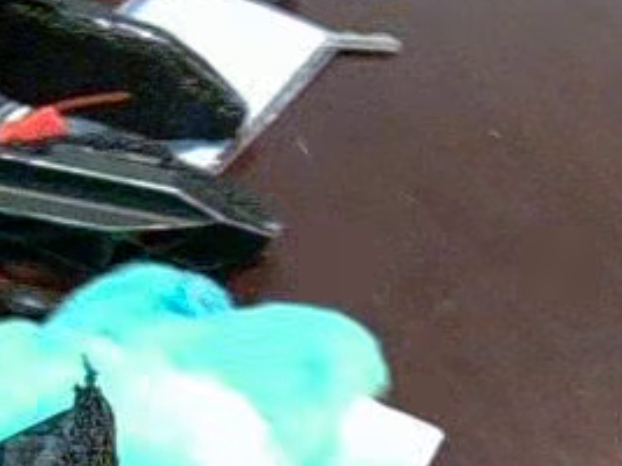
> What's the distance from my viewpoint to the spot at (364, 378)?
Close to 15.9 centimeters.
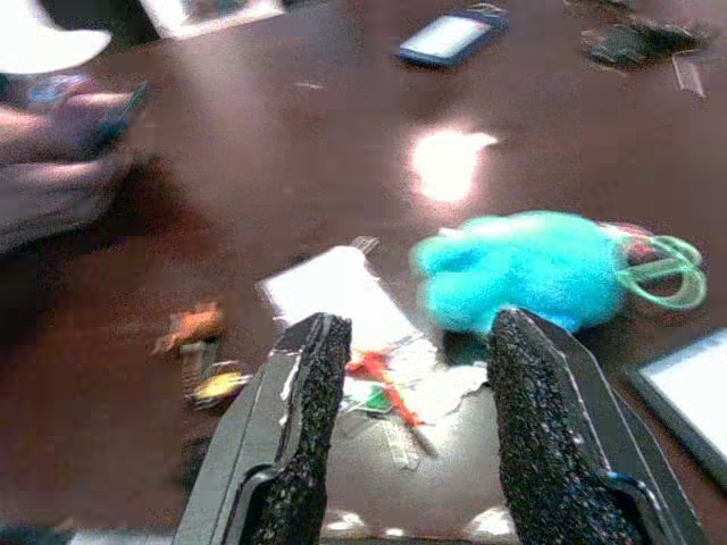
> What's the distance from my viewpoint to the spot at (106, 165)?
Close to 36.6 centimeters.
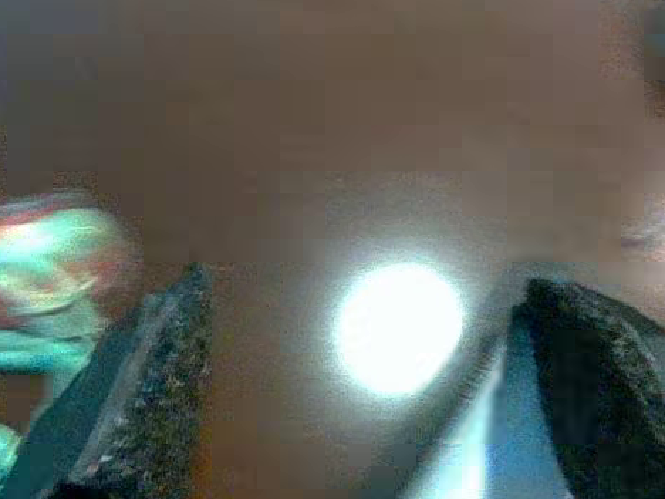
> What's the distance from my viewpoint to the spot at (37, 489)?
Close to 6.3 centimeters.
